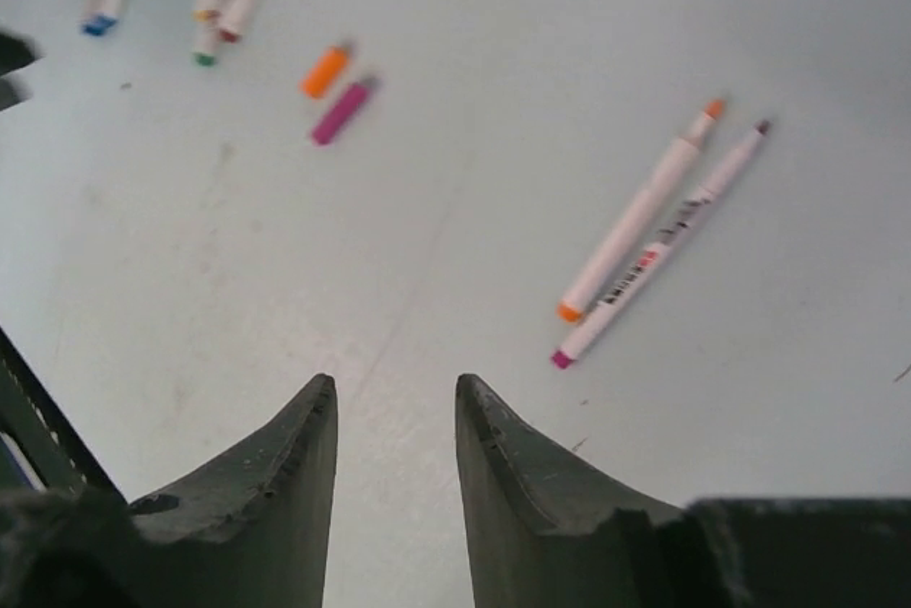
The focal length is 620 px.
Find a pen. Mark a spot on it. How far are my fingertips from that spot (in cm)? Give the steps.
Where the fingertips would meet: pixel (394, 386), depth ≈ 14.9 cm
Pen: pixel (692, 213), depth ≈ 26.3 cm
Forward = object depth − fingertip depth = 26.3 − 14.9 = 11.4 cm
Right of the fingertips ≈ 12.6 cm
Down from the fingertips ≈ -6.0 cm
Straight-line distance = √(forward² + right² + down²) = √(11.4² + 12.6² + (-6.0)²) = 18.0 cm
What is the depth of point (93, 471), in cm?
49.3
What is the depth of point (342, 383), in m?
0.365
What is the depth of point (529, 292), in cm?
30.7
